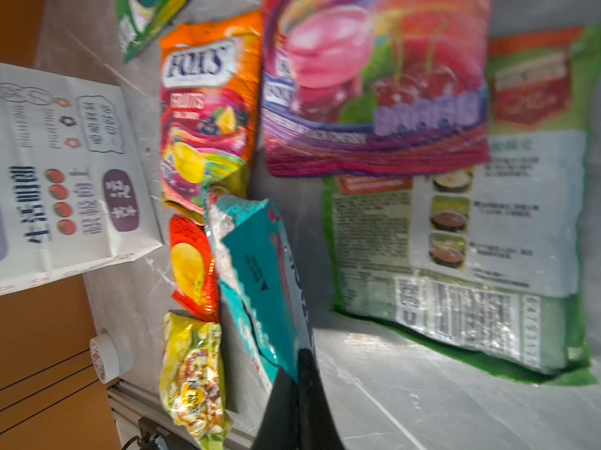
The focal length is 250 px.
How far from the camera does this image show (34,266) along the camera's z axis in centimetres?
23.7

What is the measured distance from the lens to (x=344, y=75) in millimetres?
119

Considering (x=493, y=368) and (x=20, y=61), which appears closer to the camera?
(x=493, y=368)

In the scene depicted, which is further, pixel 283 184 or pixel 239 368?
pixel 239 368

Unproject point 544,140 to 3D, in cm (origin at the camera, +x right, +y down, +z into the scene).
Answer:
(9.5, -3.1, 9.9)

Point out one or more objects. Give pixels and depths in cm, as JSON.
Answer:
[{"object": "green packet", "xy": [491, 253], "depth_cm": 11.3}]

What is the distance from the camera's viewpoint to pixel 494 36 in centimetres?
11.1

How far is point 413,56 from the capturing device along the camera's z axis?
0.332 feet

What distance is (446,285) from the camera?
0.423ft

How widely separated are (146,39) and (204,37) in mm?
97

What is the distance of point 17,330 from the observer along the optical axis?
527 millimetres

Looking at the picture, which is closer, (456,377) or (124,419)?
(456,377)

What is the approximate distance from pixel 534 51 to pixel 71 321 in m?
0.85

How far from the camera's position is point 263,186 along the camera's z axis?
0.21 meters

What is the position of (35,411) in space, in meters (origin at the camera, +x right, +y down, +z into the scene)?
(-0.554, 0.365, 0.528)

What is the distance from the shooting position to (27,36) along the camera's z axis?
513 millimetres

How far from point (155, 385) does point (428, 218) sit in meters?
0.50

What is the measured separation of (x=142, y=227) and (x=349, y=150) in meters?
0.28
